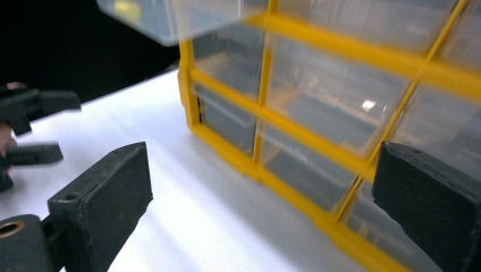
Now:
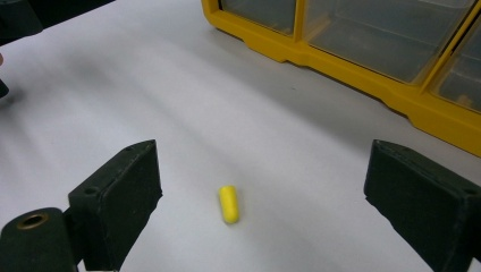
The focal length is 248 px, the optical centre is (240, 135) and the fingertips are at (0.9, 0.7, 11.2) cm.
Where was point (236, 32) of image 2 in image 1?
[211, 145]
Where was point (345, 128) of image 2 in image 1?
[286, 243]
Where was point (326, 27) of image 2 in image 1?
[274, 156]
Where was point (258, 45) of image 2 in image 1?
[227, 159]
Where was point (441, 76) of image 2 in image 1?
[347, 213]
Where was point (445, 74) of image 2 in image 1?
[349, 212]
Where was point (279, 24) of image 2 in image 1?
[243, 144]
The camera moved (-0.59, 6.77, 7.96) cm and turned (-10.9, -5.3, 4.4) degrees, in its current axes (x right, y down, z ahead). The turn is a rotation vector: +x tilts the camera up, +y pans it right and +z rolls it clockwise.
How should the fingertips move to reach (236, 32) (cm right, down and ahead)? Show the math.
Same point in image 1: (211, 145)
Lens distortion: small
Corrected for the turn = (211, 145) rotated by (10.9, 5.3, -4.4) degrees = (233, 99)
Shift in y = 99 - 32 = 67 px
Pixels from centre = 99 - 135 = -36 px
Depth = (focal length * move down - pixels from centre * move ahead) / shift = (248 * 6.77 - (-36) * 7.96) / 67 = (1678.96 - (-286.56)) / 67 = 1965.52 / 67 = 29.3 cm
Right of the camera: about -0.4 cm
Down from the camera: about -12.4 cm
Offset = (right, down, depth) - fingertips = (-0.4, -12.4, 29.3) - (0.9, 0.7, 11.2) = (-1.3, -13.1, 18.1) cm
Would closing now pinch that exact spot? no
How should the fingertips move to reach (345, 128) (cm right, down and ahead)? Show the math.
Same point in image 1: (286, 243)
Lens distortion: small
Corrected for the turn = (286, 243) rotated by (10.9, 5.3, -4.4) degrees = (313, 188)
Shift in y = 188 - 128 = 60 px
Pixels from centre = 188 - 135 = 53 px
Depth = (focal length * move down - pixels from centre * move ahead) / shift = (248 * 6.77 - 53 * 7.96) / 60 = (1678.96 - 421.88) / 60 = 1257.08 / 60 = 21.0 cm
Right of the camera = (x - centre x) * depth / focal length = (345 - 240) * 21.0 / 248 = 8.9 cm
Down from the camera = (y - centre y) * depth / focal length = (128 - 135) * 21.0 / 248 = -0.6 cm
Offset = (right, down, depth) - fingertips = (8.9, -0.6, 21.0) - (0.9, 0.7, 11.2) = (8.0, -1.3, 9.8) cm
Would closing now pinch that exact spot? no
